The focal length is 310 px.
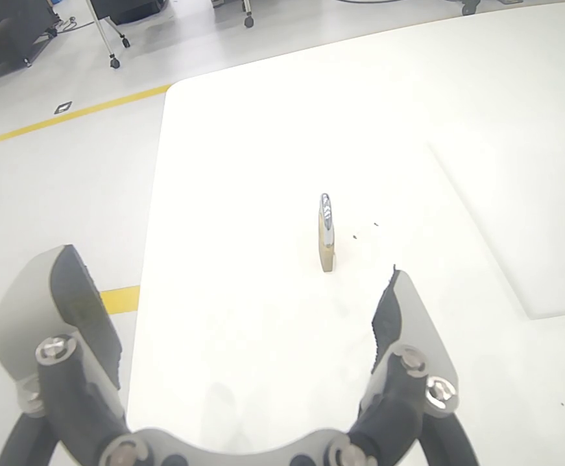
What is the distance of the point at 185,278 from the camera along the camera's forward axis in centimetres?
28.1

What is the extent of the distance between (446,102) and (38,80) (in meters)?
3.543

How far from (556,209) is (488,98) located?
15.9 centimetres

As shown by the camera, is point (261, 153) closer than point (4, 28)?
Yes

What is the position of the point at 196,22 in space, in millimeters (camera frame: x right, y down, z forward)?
(-744, -1842, 2716)

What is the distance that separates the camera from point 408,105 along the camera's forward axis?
0.380 m

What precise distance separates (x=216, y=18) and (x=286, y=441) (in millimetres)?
3230

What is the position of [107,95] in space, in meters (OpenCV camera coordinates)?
(-1.277, -1.014, 2.180)

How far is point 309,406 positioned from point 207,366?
8.2cm

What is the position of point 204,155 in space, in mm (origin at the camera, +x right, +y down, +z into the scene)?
(-95, -96, 380)

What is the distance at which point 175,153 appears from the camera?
389mm

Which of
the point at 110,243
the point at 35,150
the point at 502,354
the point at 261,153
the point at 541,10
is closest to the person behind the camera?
the point at 502,354

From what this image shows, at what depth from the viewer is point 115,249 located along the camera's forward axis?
1.276m

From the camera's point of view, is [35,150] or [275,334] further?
[35,150]

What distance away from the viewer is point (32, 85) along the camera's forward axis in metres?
2.586

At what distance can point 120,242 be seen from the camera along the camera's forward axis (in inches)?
51.16

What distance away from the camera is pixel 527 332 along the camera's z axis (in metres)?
0.222

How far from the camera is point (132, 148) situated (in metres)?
1.723

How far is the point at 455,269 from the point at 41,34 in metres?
4.543

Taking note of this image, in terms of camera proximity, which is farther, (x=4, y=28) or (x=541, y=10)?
(x=4, y=28)

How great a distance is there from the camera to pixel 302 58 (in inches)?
18.83

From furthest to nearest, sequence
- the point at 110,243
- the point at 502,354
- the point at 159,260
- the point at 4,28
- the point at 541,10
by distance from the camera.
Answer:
the point at 4,28 > the point at 110,243 > the point at 541,10 > the point at 159,260 > the point at 502,354
